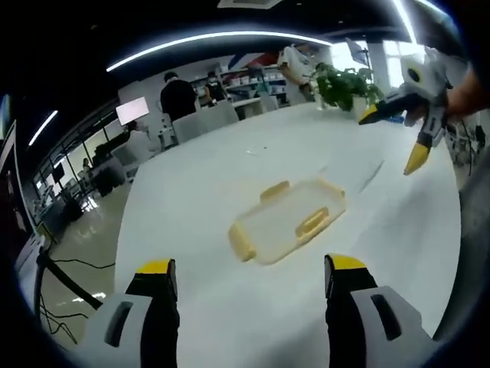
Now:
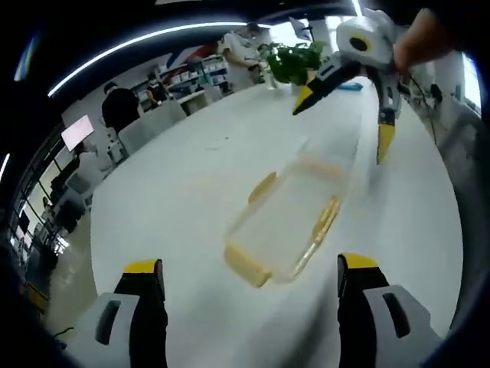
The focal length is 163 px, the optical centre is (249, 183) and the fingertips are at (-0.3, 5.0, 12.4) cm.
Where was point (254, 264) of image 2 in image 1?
[246, 243]
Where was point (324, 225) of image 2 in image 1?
[310, 229]
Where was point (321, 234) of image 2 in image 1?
[308, 236]
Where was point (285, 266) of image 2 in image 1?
[269, 253]
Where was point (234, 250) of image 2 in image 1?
[237, 229]
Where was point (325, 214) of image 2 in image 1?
[311, 220]
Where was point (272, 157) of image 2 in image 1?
[297, 170]
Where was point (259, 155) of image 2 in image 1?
[286, 166]
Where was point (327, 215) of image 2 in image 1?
[313, 221]
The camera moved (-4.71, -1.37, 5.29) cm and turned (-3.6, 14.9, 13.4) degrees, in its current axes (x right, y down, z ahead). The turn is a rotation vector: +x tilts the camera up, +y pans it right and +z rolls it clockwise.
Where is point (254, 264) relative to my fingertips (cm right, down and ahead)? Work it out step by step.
Match in image 1: (246, 243)
Lens distortion: small
With the camera's turn undone = (246, 243) rotated by (3.6, -14.9, -13.4) degrees = (217, 237)
Disparity in x = 217 − 254 = -37 px
Pixels from centre = 217 − 249 = -32 px
Depth = (focal length × move right − pixels from centre × move ahead) ÷ disparity = (163 × (-4.71) − (-32) × 5.29) ÷ (-37) = (-767.73 − (-169.28)) ÷ (-37) = -598.45 ÷ (-37) = 16.2 cm
Right of the camera ≈ 0.5 cm
Down from the camera ≈ 8.9 cm
From the fingertips = (right, down, depth) − fingertips = (0.5, 8.9, 16.2) − (-0.3, 5.0, 12.4) = (0.8, 3.9, 3.8) cm
Between the fingers? no
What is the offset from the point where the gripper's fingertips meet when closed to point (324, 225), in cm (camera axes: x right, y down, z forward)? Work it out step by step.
Match in image 1: (310, 229)
Lens distortion: small
With the camera's turn undone = (310, 229) rotated by (3.6, -14.9, -13.4) degrees = (272, 206)
Disparity in x = 272 − 324 = -52 px
Pixels from centre = 272 − 249 = 23 px
Depth = (focal length × move right − pixels from centre × move ahead) ÷ disparity = (163 × (-4.71) − 23 × 5.29) ÷ (-52) = (-767.73 − 121.67) ÷ (-52) = -889.4 ÷ (-52) = 17.1 cm
Right of the camera ≈ 8.7 cm
Down from the camera ≈ 4.9 cm
From the fingertips = (right, down, depth) − fingertips = (8.7, 4.9, 17.1) − (-0.3, 5.0, 12.4) = (9.0, -0.1, 4.7) cm
Between the fingers? no
